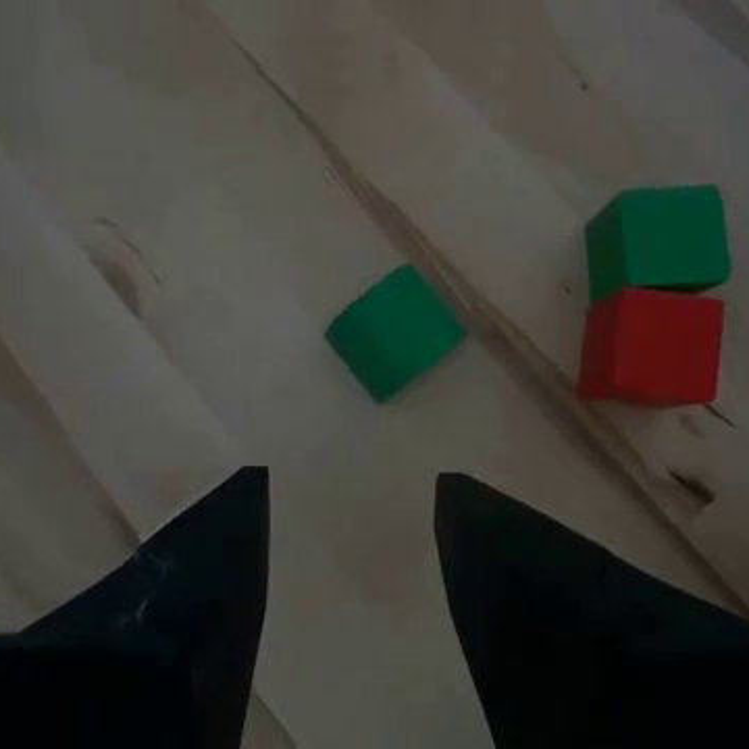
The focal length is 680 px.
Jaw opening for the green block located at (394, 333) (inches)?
1.4 inches wide.
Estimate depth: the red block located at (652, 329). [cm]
It's roughly 19.6 centimetres from the lens.
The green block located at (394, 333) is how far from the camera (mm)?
Estimated at 214 millimetres.
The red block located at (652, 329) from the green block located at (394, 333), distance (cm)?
My estimate is 7.4 centimetres.
